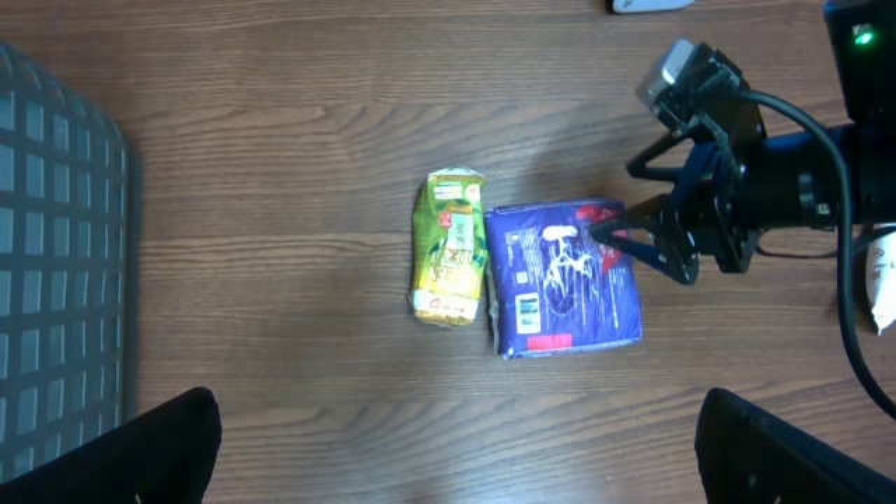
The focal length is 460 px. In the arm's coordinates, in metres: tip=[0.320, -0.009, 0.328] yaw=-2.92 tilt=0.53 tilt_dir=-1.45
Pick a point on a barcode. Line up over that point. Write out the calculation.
Barcode: pixel (527, 300)
Going straight down, the gripper lands at: (425, 316)
Error right in the picture ≈ 0.084 m
Error up in the picture ≈ 0.016 m
Picture right, in the arm's axes = (cos(yaw), sin(yaw)) = (cos(-2.92), sin(-2.92)) = (-0.976, -0.220)
Picture up, in the arm's axes = (-sin(yaw), cos(yaw)) = (0.220, -0.976)
Move = error right × picture right + error up × picture up = 0.084 × (-0.976, -0.220) + 0.016 × (0.220, -0.976) = (-0.078, -0.034) m
Goal = tip + move = (0.320, -0.009) + (-0.078, -0.034) = (0.242, -0.043) m
Length of the move = √((-0.078)² + (-0.034)²) = 0.085 m
Lined up already (within 0.02 m)? 0.085 ≥ 0.02, so no
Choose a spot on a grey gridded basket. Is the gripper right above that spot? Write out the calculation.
Grey gridded basket: pixel (70, 170)
Going straight down, the gripper lands at: (425, 316)
Error right in the picture ≈ -0.262 m
Error up in the picture ≈ 0.106 m
Picture right, in the arm's axes = (cos(yaw), sin(yaw)) = (cos(-2.92), sin(-2.92)) = (-0.976, -0.220)
Picture up, in the arm's axes = (-sin(yaw), cos(yaw)) = (0.220, -0.976)
Move = error right × picture right + error up × picture up = -0.262 × (-0.976, -0.220) + 0.106 × (0.220, -0.976) = (0.279, -0.046) m
Goal = tip + move = (0.320, -0.009) + (0.279, -0.046) = (0.599, -0.055) m
Length of the move = √(0.279² + (-0.046)²) = 0.283 m
Lined up (within 0.02 m)? 0.283 ≥ 0.02, so no
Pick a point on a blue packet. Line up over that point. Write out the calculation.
Blue packet: pixel (564, 307)
Going straight down, the gripper lands at: (425, 316)
Error right in the picture ≈ 0.115 m
Error up in the picture ≈ 0.010 m
Picture right, in the arm's axes = (cos(yaw), sin(yaw)) = (cos(-2.92), sin(-2.92)) = (-0.976, -0.220)
Picture up, in the arm's axes = (-sin(yaw), cos(yaw)) = (0.220, -0.976)
Move = error right × picture right + error up × picture up = 0.115 × (-0.976, -0.220) + 0.010 × (0.220, -0.976) = (-0.110, -0.035) m
Goal = tip + move = (0.320, -0.009) + (-0.110, -0.035) = (0.210, -0.044) m
Length of the move = √((-0.110)² + (-0.035)²) = 0.115 m
Lined up already (within 0.02 m)? 0.115 ≥ 0.02, so no
